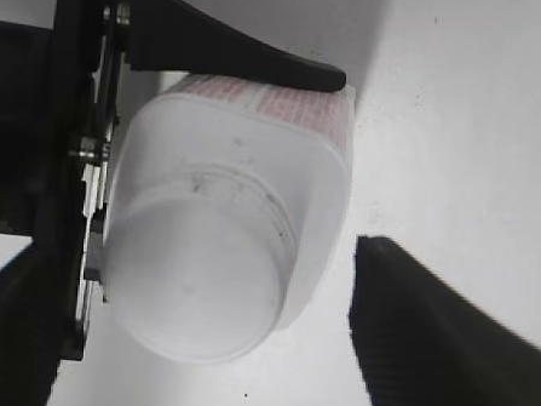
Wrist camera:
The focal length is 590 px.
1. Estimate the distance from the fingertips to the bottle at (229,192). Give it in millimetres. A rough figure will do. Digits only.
20
